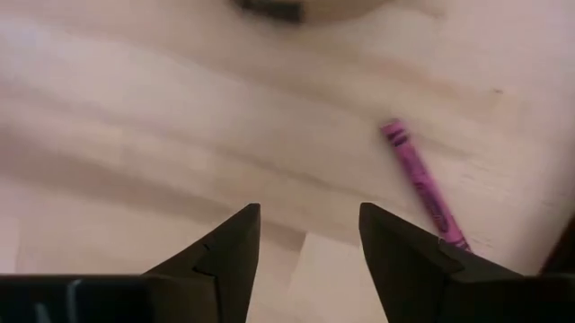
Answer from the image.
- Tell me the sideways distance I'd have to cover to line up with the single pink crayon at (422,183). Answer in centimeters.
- right by 5.7 cm
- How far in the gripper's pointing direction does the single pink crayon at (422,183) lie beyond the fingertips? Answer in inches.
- 1.3 in
